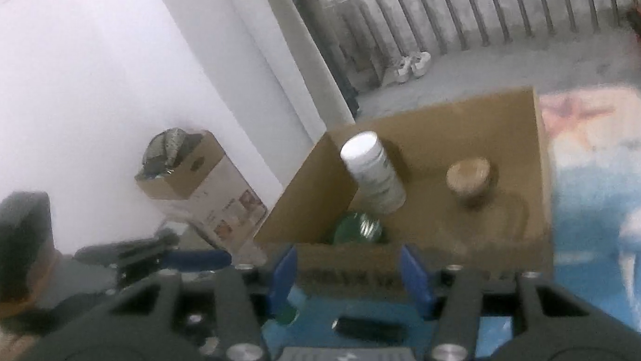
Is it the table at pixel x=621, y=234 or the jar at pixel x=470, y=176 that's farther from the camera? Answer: jar
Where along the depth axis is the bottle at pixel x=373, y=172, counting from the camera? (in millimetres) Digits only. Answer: 469
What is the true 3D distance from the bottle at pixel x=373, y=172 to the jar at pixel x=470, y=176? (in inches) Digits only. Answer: 5
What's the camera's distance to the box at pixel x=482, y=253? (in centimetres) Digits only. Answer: 26
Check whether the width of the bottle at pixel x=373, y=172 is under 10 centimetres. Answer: Yes.
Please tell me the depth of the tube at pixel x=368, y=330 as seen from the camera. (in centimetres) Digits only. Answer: 35
